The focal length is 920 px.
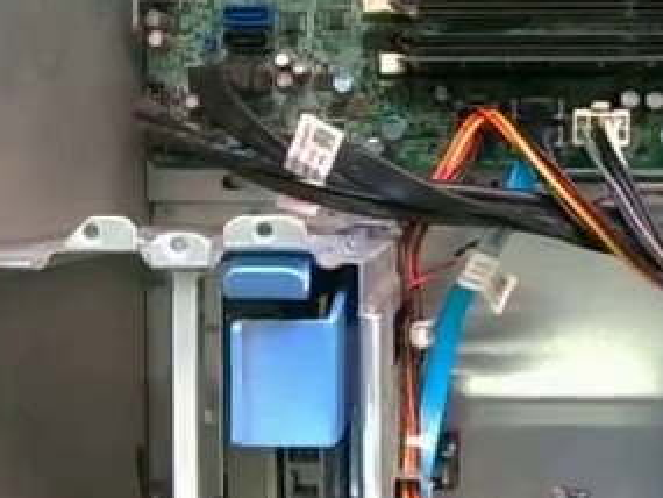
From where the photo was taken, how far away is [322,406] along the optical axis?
0.20m

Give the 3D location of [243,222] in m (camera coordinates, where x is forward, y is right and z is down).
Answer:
(0.194, -0.018, -0.006)

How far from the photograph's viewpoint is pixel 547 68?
1.017 feet

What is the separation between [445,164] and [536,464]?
0.13m

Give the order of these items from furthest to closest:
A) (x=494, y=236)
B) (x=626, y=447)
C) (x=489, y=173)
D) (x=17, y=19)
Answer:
(x=626, y=447) > (x=489, y=173) > (x=494, y=236) > (x=17, y=19)

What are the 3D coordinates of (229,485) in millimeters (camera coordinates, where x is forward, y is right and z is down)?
(205, -21, 50)

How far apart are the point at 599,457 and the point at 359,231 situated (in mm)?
152

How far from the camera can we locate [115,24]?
0.32m

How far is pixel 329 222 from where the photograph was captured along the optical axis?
0.914 feet

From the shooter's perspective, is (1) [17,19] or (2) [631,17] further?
(2) [631,17]

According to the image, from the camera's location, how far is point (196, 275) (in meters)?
0.20

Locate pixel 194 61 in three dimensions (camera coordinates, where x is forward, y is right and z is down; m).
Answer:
(0.337, -0.048, -0.067)

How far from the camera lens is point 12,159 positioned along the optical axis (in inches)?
9.72

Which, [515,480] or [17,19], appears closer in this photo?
[17,19]

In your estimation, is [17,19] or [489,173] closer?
[17,19]

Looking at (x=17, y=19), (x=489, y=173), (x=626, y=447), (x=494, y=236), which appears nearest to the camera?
(x=17, y=19)

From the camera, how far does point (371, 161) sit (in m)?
0.26

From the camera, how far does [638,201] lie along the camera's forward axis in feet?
0.88

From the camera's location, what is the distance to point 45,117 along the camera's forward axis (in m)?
0.27

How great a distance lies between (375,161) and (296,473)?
95 mm

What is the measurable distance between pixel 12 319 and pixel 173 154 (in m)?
0.09

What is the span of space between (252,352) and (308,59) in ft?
0.53

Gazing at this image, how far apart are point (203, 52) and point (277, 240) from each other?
0.16 metres
